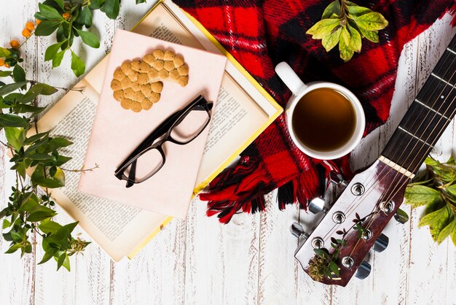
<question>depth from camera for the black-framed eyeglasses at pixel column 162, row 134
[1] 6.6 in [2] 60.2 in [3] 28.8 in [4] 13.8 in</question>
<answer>3</answer>
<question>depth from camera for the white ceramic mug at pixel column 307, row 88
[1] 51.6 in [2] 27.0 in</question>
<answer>2</answer>
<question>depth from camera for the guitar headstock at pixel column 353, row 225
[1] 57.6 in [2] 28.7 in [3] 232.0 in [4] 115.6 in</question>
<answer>2</answer>
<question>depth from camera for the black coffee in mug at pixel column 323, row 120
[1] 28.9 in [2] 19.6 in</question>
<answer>1</answer>
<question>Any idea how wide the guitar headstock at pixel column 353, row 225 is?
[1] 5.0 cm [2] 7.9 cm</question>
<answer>2</answer>
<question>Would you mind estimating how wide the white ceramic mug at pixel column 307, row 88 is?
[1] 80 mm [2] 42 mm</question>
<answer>1</answer>
